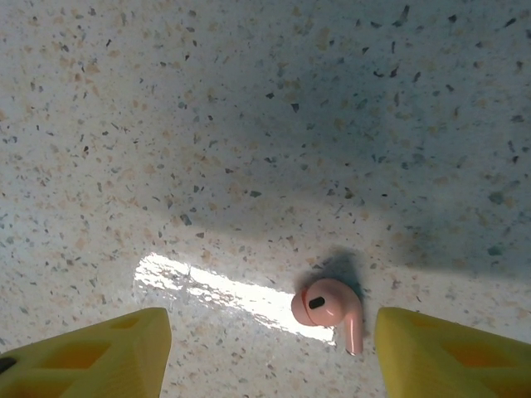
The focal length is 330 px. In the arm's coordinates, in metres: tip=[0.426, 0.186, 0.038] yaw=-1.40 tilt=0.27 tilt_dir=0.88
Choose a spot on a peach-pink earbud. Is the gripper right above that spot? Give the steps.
Peach-pink earbud: at (328, 303)
Going straight down, the gripper lands at: (283, 280)
Error right in the image ≈ 0.016 m
Error up in the image ≈ 0.000 m
Image right, in the arm's axes = (cos(yaw), sin(yaw)) = (cos(-1.40), sin(-1.40)) = (0.170, -0.985)
Image up, in the arm's axes = (-sin(yaw), cos(yaw)) = (0.985, 0.170)
Move = error right · image right + error up · image up = 0.016 · (0.170, -0.985) + 0.000 · (0.985, 0.170) = (0.003, -0.016) m
Goal = tip + move = (0.426, 0.186) + (0.003, -0.016) = (0.429, 0.170) m
Distance to move = √(0.003² + (-0.016)²) = 0.016 m
Lined up (within 0.02 m)? 0.016 < 0.02, so yes
